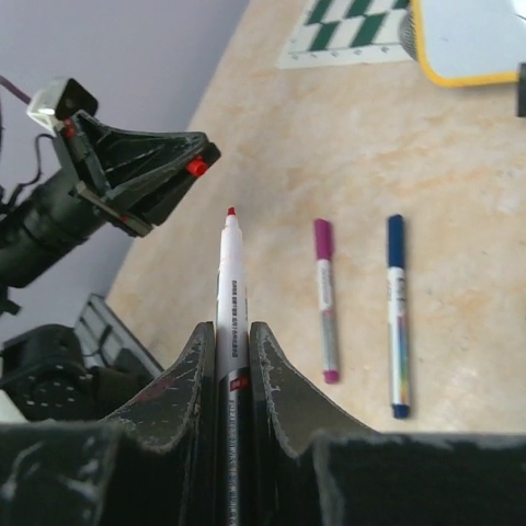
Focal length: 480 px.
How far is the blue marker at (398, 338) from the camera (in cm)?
33.3
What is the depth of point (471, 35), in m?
0.304
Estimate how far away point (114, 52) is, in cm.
71.3
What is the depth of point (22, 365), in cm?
42.2
